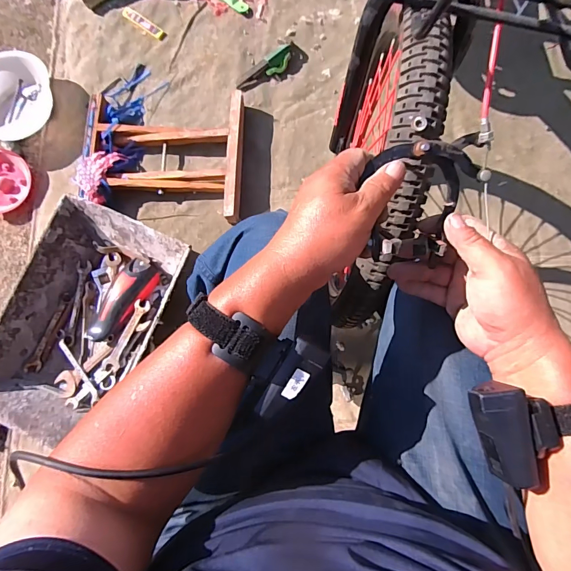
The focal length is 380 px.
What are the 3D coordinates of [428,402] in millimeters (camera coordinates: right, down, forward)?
(139, 113, 367)

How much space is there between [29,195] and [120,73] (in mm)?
391

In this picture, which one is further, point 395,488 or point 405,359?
point 405,359

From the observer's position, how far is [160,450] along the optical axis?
0.25m

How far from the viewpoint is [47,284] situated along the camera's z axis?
852 mm

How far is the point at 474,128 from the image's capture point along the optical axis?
0.88 meters

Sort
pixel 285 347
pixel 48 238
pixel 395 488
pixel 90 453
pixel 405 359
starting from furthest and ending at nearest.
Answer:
1. pixel 48 238
2. pixel 405 359
3. pixel 395 488
4. pixel 285 347
5. pixel 90 453

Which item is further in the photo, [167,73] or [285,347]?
[167,73]

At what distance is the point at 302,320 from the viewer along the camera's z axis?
0.40 meters

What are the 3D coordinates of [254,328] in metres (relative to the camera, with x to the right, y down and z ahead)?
(-0.022, 0.031, 0.275)

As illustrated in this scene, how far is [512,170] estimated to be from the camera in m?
0.86

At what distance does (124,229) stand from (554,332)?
79.5 centimetres

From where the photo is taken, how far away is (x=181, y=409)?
262 mm

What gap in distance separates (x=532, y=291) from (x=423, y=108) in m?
0.21

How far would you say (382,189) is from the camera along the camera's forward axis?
0.975ft

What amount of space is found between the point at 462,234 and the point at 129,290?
72.2cm

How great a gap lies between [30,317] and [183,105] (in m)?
0.62

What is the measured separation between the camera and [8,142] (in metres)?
0.98

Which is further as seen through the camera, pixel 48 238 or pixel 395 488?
pixel 48 238

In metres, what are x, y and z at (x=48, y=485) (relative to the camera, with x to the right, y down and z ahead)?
(-0.148, 0.124, 0.235)

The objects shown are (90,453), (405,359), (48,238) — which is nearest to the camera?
(90,453)

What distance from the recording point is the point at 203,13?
3.210 ft

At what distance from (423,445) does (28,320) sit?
860 millimetres
